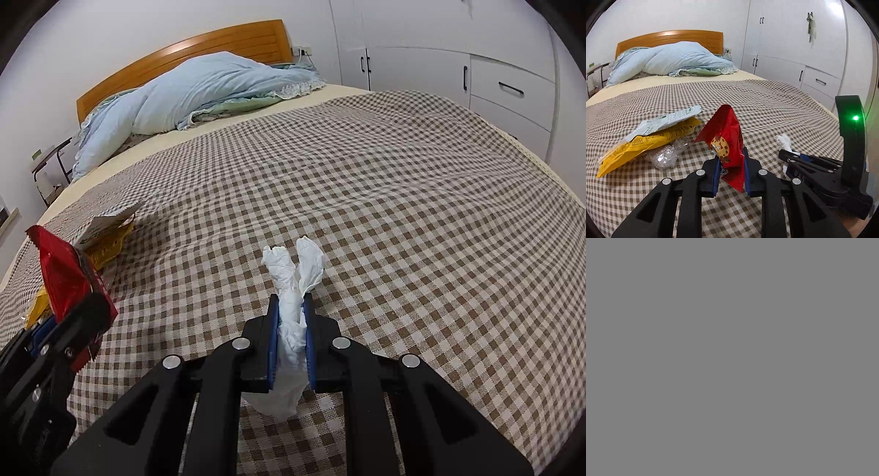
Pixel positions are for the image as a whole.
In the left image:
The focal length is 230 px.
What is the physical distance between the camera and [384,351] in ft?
0.379

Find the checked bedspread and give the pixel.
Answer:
(403, 201)

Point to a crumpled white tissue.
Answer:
(294, 282)

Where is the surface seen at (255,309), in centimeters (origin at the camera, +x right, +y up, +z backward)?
(-2.5, -4.4, -14.9)

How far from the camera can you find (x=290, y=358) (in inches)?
3.66

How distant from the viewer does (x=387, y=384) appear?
2.45 inches

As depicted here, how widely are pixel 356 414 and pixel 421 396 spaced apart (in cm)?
2.2

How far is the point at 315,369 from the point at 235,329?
0.287 ft

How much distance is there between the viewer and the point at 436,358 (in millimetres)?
103

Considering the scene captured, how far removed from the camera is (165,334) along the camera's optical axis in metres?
0.139

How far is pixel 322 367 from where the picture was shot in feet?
0.218

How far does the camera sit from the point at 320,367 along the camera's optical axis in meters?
0.067

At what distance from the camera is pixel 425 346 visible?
0.110 meters

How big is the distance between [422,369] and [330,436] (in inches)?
2.69

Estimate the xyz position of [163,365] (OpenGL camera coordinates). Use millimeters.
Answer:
(-45, -43, -62)
